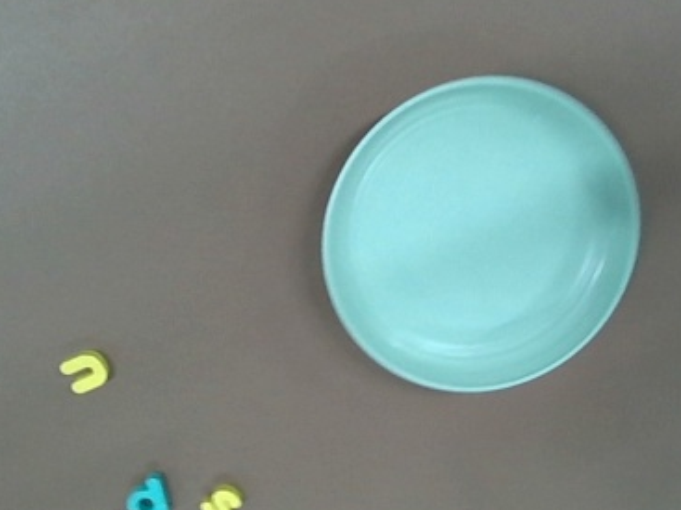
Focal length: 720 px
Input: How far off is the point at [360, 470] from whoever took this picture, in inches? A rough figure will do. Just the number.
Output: 20
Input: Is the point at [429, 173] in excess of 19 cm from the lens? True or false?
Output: True.
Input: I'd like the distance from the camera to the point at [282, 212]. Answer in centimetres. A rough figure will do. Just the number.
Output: 45
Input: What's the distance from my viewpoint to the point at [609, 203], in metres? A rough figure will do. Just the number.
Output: 0.44
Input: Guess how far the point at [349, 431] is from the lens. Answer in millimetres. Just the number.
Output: 493
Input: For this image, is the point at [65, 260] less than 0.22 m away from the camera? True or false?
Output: False.
